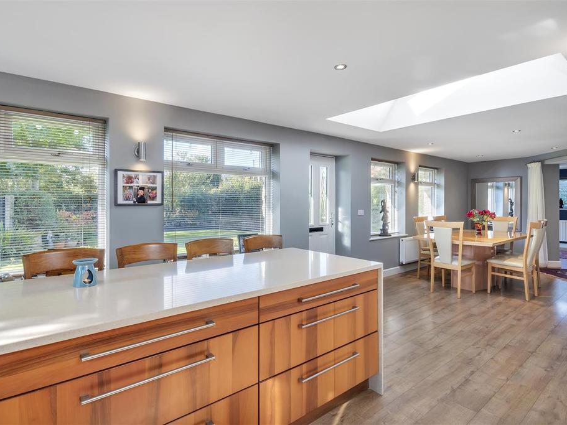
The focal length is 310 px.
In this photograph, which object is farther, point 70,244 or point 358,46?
point 70,244

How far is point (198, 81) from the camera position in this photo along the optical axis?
2597 millimetres

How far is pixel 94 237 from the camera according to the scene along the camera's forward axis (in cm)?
294

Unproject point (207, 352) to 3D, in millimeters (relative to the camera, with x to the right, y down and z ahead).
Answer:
(-342, 629, 1363)

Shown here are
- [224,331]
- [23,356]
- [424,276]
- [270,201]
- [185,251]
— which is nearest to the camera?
[23,356]

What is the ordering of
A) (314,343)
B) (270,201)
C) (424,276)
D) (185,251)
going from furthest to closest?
(424,276), (270,201), (185,251), (314,343)

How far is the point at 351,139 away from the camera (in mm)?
5078

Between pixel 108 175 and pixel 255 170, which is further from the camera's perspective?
pixel 255 170

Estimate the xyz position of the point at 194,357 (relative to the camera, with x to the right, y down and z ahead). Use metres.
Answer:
(-0.39, 0.64, 1.33)

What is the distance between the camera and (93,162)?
2.91m

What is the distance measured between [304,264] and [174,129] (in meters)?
2.24

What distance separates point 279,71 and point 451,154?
5447 millimetres

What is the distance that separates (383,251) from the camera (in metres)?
5.66

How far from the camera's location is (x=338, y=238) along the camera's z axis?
5.26 metres

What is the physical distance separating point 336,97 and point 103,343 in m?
2.78

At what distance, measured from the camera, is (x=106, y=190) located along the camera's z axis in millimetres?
2944

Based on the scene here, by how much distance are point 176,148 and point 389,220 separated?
436 cm

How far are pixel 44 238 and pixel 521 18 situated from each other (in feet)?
12.5

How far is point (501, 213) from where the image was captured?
7459 millimetres

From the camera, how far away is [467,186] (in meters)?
7.82

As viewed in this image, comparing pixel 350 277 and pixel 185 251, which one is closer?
pixel 350 277

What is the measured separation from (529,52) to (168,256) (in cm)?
292

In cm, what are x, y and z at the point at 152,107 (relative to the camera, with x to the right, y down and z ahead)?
(-135, -107, 310)
